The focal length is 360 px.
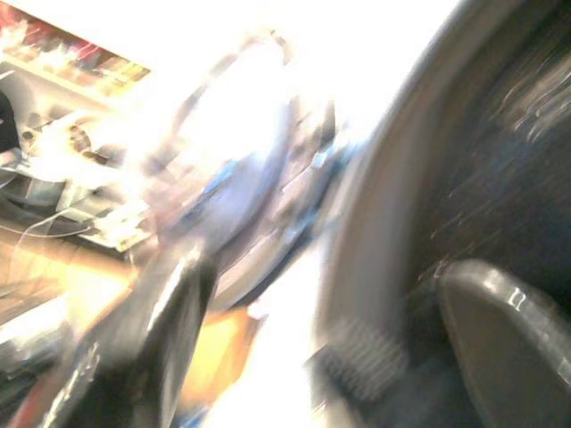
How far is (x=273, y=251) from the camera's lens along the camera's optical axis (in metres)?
0.37

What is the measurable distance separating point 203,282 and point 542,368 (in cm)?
7.1

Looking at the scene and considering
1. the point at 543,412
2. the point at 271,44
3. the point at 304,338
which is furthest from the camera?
the point at 271,44

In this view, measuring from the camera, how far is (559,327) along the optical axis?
0.222 ft

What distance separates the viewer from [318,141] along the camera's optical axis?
1.185 ft

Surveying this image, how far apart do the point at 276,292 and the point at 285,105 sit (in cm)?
20.6

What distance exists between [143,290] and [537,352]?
0.08 metres

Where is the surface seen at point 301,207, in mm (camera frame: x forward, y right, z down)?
(361, 16, -5)

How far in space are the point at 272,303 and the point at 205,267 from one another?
31.6cm

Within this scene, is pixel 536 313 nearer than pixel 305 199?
Yes

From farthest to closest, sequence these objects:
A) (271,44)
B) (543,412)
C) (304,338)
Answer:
(271,44) → (304,338) → (543,412)

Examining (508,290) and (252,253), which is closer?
(508,290)

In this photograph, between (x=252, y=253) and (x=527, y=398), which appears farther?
(x=252, y=253)

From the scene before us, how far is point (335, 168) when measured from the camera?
350mm

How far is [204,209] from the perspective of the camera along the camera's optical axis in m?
0.45

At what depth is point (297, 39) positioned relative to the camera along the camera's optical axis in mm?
417

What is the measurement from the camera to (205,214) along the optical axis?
447 millimetres

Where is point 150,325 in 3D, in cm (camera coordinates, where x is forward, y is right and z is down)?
(6.3, -2.4, 2.0)

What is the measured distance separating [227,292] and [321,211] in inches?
5.90

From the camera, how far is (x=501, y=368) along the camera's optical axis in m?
0.08

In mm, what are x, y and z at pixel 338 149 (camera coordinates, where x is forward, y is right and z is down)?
(351, 52, -61)

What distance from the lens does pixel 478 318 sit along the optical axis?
0.08m
